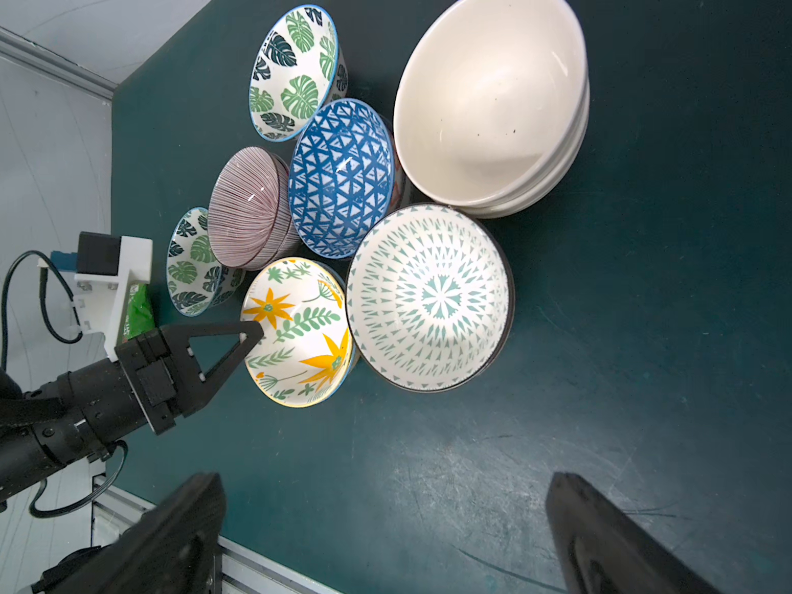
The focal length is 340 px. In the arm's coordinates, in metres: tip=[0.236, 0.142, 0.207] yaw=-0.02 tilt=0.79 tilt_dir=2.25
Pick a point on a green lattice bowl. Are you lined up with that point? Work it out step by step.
Green lattice bowl: at (430, 282)
Spot straight below the gripper: (517, 400)
Offset right in the image ≈ -0.058 m
Offset up in the image ≈ 0.086 m
Image right, in the arm's axes = (cos(yaw), sin(yaw)) = (cos(-0.02), sin(-0.02)) = (1.000, -0.020)
Image up, in the arm's axes = (-sin(yaw), cos(yaw)) = (0.020, 1.000)
Move = offset right × image right + offset up × image up = -0.058 × (1.000, -0.020) + 0.086 × (0.020, 1.000) = (-0.056, 0.087) m
New position = tip + move = (0.236, 0.142) + (-0.056, 0.087) = (0.180, 0.229) m
Distance to move = √((-0.056)² + 0.087²) = 0.103 m
Lined up (within 0.02 m)? 0.103 ≥ 0.02, so no
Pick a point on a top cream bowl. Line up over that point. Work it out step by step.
Top cream bowl: at (491, 88)
Spot straight below the gripper: (517, 400)
Offset right in the image ≈ -0.001 m
Offset up in the image ≈ 0.210 m
Image right, in the arm's axes = (cos(yaw), sin(yaw)) = (cos(-0.02), sin(-0.02)) = (1.000, -0.020)
Image up, in the arm's axes = (-sin(yaw), cos(yaw)) = (0.020, 1.000)
Move = offset right × image right + offset up × image up = -0.001 × (1.000, -0.020) + 0.210 × (0.020, 1.000) = (0.003, 0.210) m
New position = tip + move = (0.236, 0.142) + (0.003, 0.210) = (0.239, 0.352) m
Distance to move = √(0.003² + 0.210²) = 0.210 m
Lined up to begin with (within 0.02 m)? 0.210 ≥ 0.02, so no
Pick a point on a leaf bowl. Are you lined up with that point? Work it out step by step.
Leaf bowl: at (300, 361)
Spot straight below the gripper: (517, 400)
Offset right in the image ≈ -0.187 m
Offset up in the image ≈ 0.022 m
Image right, in the arm's axes = (cos(yaw), sin(yaw)) = (cos(-0.02), sin(-0.02)) = (1.000, -0.020)
Image up, in the arm's axes = (-sin(yaw), cos(yaw)) = (0.020, 1.000)
Move = offset right × image right + offset up × image up = -0.187 × (1.000, -0.020) + 0.022 × (0.020, 1.000) = (-0.187, 0.026) m
New position = tip + move = (0.236, 0.142) + (-0.187, 0.026) = (0.049, 0.168) m
Distance to move = √((-0.187)² + 0.026²) = 0.189 m
Lined up (within 0.02 m)? 0.189 ≥ 0.02, so no
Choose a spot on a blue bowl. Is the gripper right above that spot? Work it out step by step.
Blue bowl: at (341, 177)
Spot straight below the gripper: (517, 400)
Offset right in the image ≈ -0.146 m
Offset up in the image ≈ 0.187 m
Image right, in the arm's axes = (cos(yaw), sin(yaw)) = (cos(-0.02), sin(-0.02)) = (1.000, -0.020)
Image up, in the arm's axes = (-sin(yaw), cos(yaw)) = (0.020, 1.000)
Move = offset right × image right + offset up × image up = -0.146 × (1.000, -0.020) + 0.187 × (0.020, 1.000) = (-0.142, 0.190) m
New position = tip + move = (0.236, 0.142) + (-0.142, 0.190) = (0.094, 0.332) m
Distance to move = √((-0.142)² + 0.190²) = 0.237 m
Lined up (within 0.02 m)? 0.237 ≥ 0.02, so no
